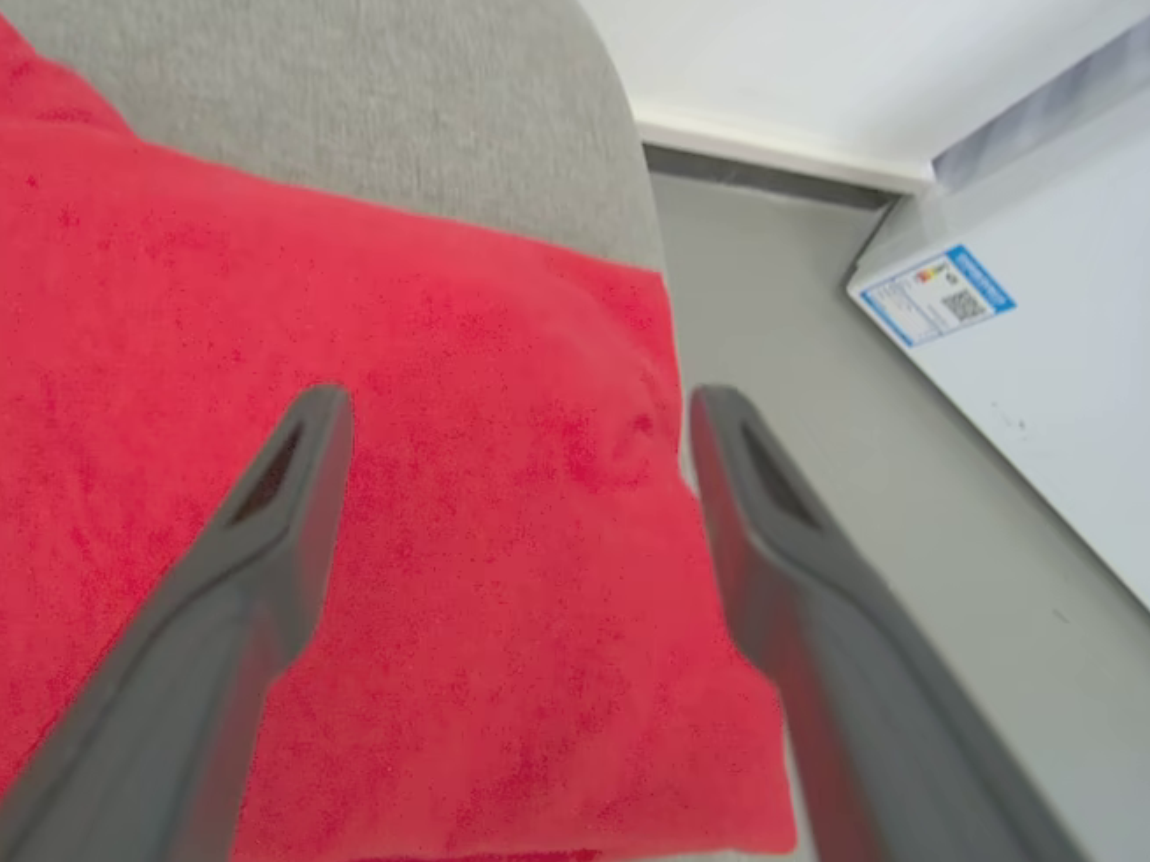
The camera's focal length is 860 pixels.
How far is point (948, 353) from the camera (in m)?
0.851
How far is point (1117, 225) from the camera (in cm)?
67.1
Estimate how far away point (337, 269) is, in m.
0.179
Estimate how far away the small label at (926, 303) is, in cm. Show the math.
Actual size ≈ 11.0 cm
Edges: (882, 324), (987, 275)
Size in pixels = √((987 - 882)² + (324 - 275)²) = 116 px
Depth = focal length × actual size / size in pixels = 860 × 11.0 / 116 = 81.6 cm
